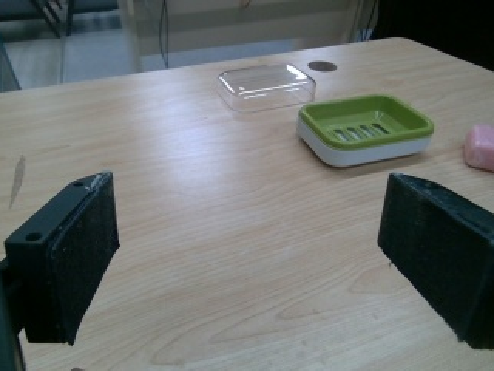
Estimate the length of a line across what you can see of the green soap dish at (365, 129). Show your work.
Physical size: about 13.8 cm
Edge pixels: (304, 138), (430, 120)
Size in pixels = sqrt((430 - 304)^2 + (138 - 120)^2) = 127 px
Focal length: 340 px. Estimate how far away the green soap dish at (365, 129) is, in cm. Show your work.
Depth = focal length * physical size / size in pixels = 340 * 13.8 / 127 = 36.9 cm
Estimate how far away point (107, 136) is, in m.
0.419
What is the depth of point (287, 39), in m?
1.744
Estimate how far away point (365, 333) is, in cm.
22.2
